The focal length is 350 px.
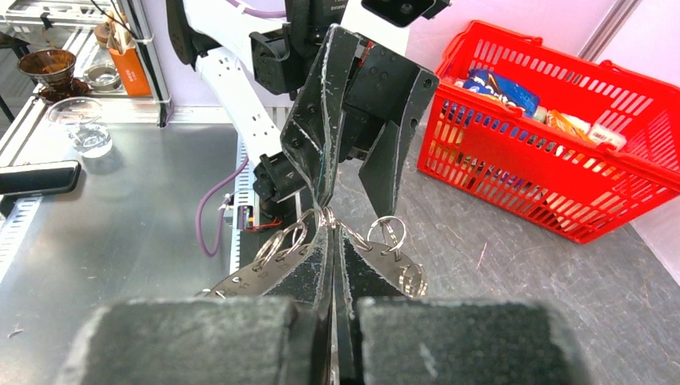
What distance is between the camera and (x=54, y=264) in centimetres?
54.9

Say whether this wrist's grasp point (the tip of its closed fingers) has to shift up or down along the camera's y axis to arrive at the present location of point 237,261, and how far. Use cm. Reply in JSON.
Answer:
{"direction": "down", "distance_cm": 10.0}

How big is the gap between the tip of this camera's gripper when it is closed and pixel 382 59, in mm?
165

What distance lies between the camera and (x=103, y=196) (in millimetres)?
640

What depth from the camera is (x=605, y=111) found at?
0.757 meters

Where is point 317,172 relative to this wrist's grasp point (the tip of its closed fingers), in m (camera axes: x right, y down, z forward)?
(-0.012, -0.032, 0.088)

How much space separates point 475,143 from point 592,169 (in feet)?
0.625

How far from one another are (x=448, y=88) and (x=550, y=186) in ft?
0.876

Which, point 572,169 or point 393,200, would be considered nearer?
point 393,200

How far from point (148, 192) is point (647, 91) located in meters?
1.015

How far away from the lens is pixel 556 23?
795mm

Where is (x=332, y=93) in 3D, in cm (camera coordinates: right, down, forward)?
(-0.4, -6.8, 23.7)

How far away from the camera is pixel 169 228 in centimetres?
61.6

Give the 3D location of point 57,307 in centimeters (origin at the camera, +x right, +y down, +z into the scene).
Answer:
(-41.9, 17.0, 51.0)

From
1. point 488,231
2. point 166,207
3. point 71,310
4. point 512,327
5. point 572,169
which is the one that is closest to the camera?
point 512,327

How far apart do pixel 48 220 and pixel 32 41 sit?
0.754 meters

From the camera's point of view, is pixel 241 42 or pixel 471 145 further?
pixel 471 145

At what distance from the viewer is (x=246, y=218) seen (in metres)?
0.648

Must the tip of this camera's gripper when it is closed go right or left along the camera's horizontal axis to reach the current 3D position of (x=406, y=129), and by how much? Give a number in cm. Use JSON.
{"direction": "right", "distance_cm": 5.4}

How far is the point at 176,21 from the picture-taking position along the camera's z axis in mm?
503

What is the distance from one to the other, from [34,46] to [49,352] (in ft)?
3.232

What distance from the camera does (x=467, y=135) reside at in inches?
25.34

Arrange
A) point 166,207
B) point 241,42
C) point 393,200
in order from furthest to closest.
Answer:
point 166,207
point 241,42
point 393,200

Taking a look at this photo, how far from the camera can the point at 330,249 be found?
0.115 meters

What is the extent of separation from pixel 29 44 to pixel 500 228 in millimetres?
1402

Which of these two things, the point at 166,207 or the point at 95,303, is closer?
the point at 95,303

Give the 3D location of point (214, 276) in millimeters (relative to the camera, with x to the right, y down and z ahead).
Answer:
(-205, 137, 571)
